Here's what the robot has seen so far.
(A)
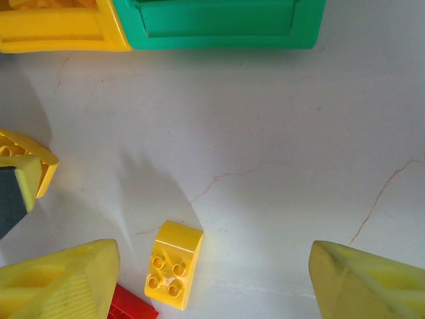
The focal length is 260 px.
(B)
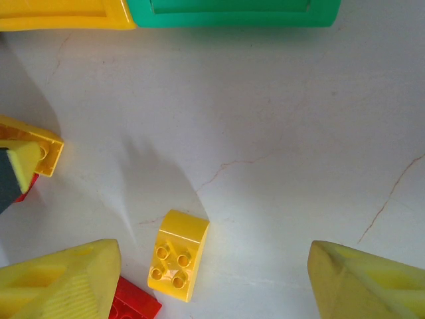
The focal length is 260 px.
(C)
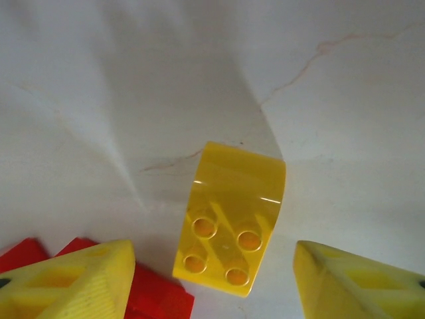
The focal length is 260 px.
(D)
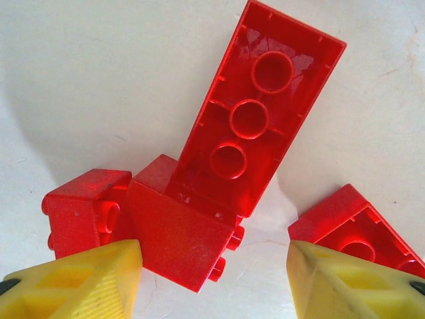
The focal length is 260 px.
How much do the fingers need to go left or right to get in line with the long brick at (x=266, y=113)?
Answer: Right by 1.6 cm.
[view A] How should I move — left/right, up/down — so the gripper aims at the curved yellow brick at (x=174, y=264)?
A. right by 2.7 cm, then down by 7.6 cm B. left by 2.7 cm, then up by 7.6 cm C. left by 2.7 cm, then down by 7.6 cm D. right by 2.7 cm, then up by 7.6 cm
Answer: C
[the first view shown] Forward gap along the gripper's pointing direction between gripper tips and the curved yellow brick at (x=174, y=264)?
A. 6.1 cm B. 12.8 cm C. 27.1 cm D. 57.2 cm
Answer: A
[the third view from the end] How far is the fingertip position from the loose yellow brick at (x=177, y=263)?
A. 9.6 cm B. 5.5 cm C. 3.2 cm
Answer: A
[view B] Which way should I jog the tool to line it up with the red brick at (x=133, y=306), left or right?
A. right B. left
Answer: B
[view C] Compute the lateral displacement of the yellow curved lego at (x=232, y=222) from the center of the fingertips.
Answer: Right by 0.6 cm.
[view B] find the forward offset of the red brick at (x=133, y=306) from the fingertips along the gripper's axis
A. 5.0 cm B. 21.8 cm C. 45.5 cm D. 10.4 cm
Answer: A
